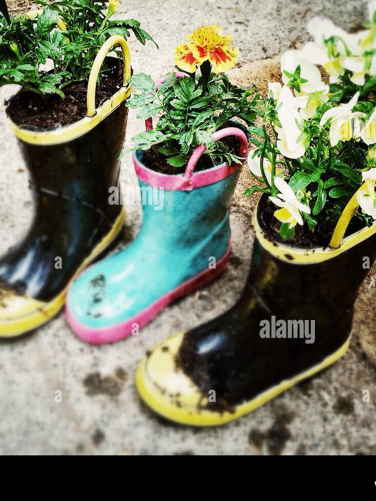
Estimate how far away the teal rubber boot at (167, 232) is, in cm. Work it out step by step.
Endpoints: (202, 145), (108, 344)
Actual size ≈ 19.0 cm
Size in pixels = √((202 − 108)² + (344 − 145)²) = 220 px
Focal length ≈ 830 px
Distance from the camera = focal length × actual size / size in pixels = 830 × 19.0 / 220 = 71.7 cm
